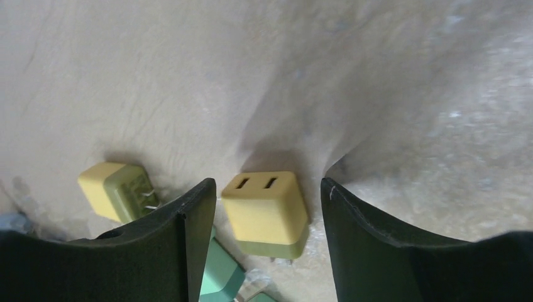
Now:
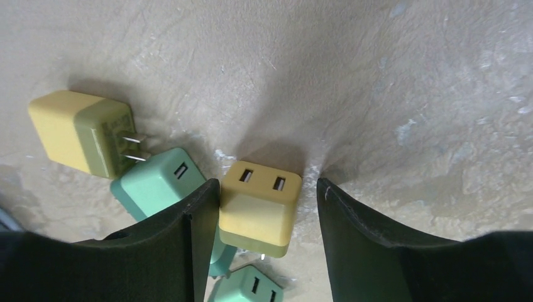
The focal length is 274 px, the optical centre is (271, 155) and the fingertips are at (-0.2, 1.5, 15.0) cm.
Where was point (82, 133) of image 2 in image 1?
[109, 193]
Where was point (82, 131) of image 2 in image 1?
[109, 191]
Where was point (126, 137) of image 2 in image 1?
[142, 192]
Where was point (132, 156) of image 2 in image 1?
[150, 206]
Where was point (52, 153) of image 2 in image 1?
[96, 209]
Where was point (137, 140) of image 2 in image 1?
[148, 193]
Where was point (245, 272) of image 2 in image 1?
[256, 299]
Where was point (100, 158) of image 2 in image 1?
[123, 210]
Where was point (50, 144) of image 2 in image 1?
[94, 202]
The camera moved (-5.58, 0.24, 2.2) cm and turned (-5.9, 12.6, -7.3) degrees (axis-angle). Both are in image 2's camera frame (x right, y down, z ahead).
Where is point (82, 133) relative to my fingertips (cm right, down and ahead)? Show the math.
Match in image 1: (109, 193)
Lens distortion: small
Without the rotation = (109, 193) rotated by (5.9, -12.6, 7.3) degrees = (13, 140)
Shift in x = 13 − 82 = -69 px
Pixels from centre = 13 − 271 = -258 px
Depth = (focal length × move right − pixels from centre × move ahead) / shift = (274 × (-5.58) − (-258) × 2.2) / (-69) = (-1528.92 − (-567.6)) / (-69) = -961.32 / (-69) = 13.9 cm
Right of the camera = (x − centre x) × depth / focal length = (82 − 271) × 13.9 / 274 = -9.6 cm
Down from the camera = (y − centre y) × depth / focal length = (133 − 155) × 13.9 / 274 = -1.1 cm
Offset = (right, down, depth) − fingertips = (-9.6, -1.1, 13.9) − (-0.2, 1.5, 15.0) = (-9.4, -2.6, -1.1) cm
Between the fingers? no
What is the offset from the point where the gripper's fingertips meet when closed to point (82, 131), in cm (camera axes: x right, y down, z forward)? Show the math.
Match in image 1: (109, 191)
Lens distortion: small
Without the rotation = (109, 191) rotated by (5.9, -12.6, 7.3) degrees = (13, 138)
Shift in x = 13 − 82 = -69 px
Pixels from centre = 13 − 271 = -258 px
Depth = (focal length × move right − pixels from centre × move ahead) / shift = (274 × (-5.58) − (-258) × 2.2) / (-69) = (-1528.92 − (-567.6)) / (-69) = -961.32 / (-69) = 13.9 cm
Right of the camera = (x − centre x) × depth / focal length = (82 − 271) × 13.9 / 274 = -9.6 cm
Down from the camera = (y − centre y) × depth / focal length = (131 − 155) × 13.9 / 274 = -1.2 cm
Offset = (right, down, depth) − fingertips = (-9.6, -1.2, 13.9) − (-0.2, 1.5, 15.0) = (-9.4, -2.7, -1.1) cm
Between the fingers? no
